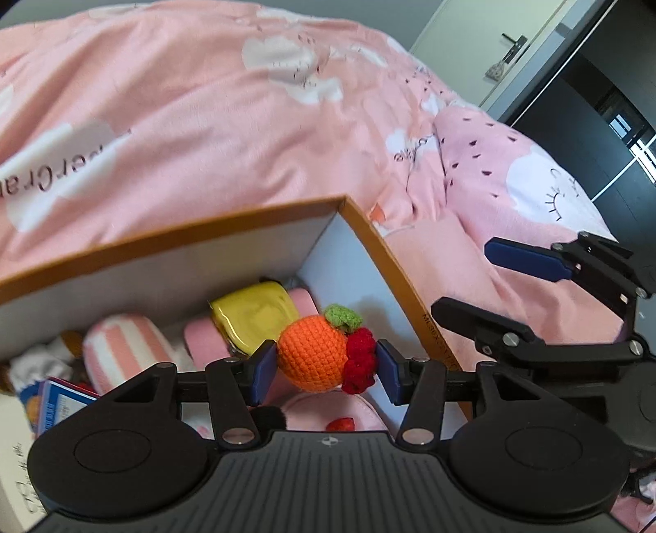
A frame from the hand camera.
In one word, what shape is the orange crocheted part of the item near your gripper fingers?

Round

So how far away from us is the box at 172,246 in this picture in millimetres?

124mm

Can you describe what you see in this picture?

A black gripper with blue-tipped fingers is over an open box of small soft toys and other items, including an orange crocheted piece, with pink patterned bedding behind it.

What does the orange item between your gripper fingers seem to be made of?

Crocheted yarn

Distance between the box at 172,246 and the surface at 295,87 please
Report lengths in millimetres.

341mm

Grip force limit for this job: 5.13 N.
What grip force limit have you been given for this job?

5.13 N

